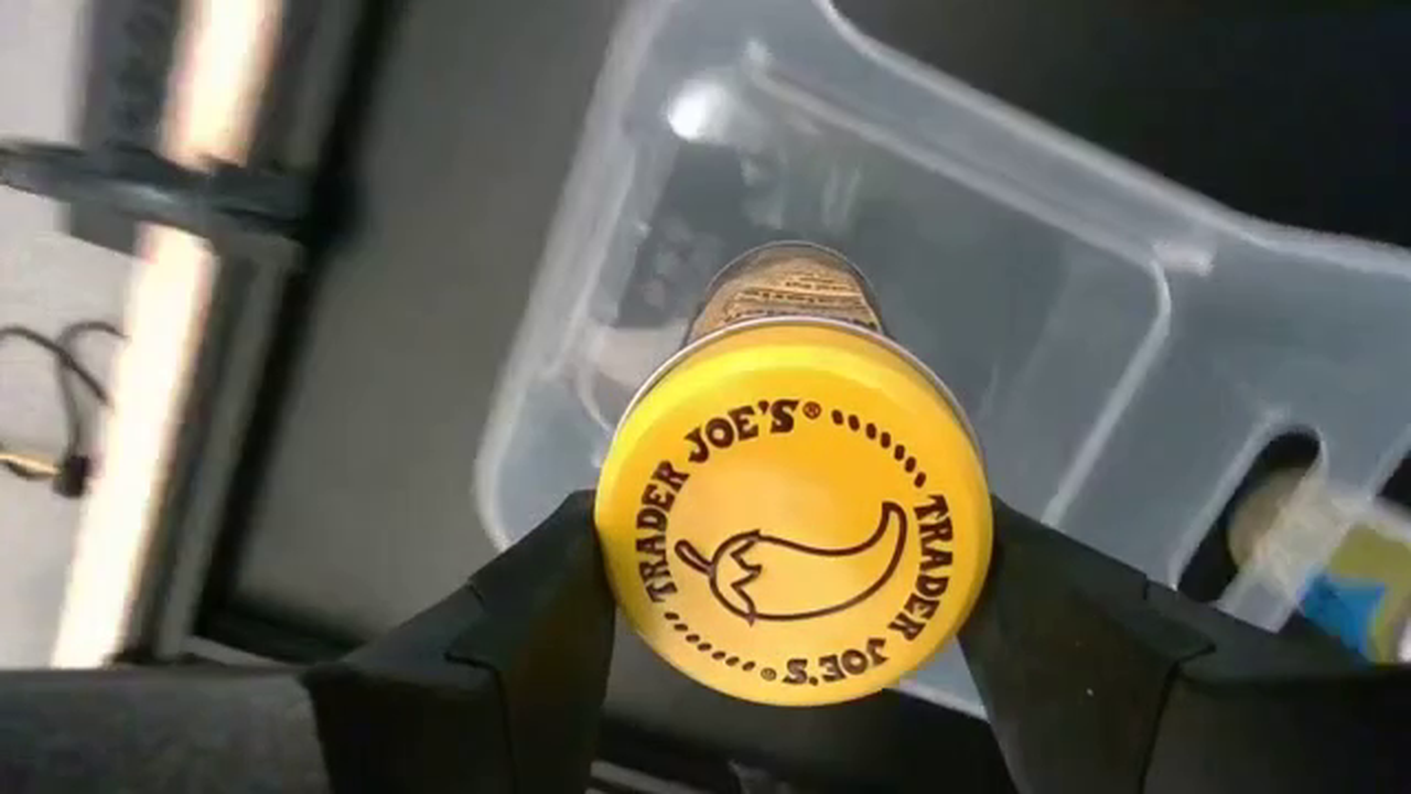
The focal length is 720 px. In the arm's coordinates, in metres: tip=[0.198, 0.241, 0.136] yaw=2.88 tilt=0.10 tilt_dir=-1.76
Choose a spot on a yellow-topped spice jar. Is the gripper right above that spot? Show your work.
Yellow-topped spice jar: pixel (796, 541)
Where the gripper would land: (778, 528)
Error right in the picture ≈ 0.001 m
Error up in the picture ≈ 0.009 m
Picture right, in the arm's axes = (cos(yaw), sin(yaw)) = (cos(2.88), sin(2.88)) = (-0.966, 0.259)
Picture up, in the arm's axes = (-sin(yaw), cos(yaw)) = (-0.259, -0.966)
Move = error right × picture right + error up × picture up = 0.001 × (-0.966, 0.259) + 0.009 × (-0.259, -0.966) = (-0.003, -0.008) m
Goal = tip + move = (0.198, 0.241) + (-0.003, -0.008) = (0.195, 0.233) m
Distance to move = √((-0.003)² + (-0.008)²) = 0.009 m
Lined up (within 0.02 m)? 0.009 < 0.02, so yes
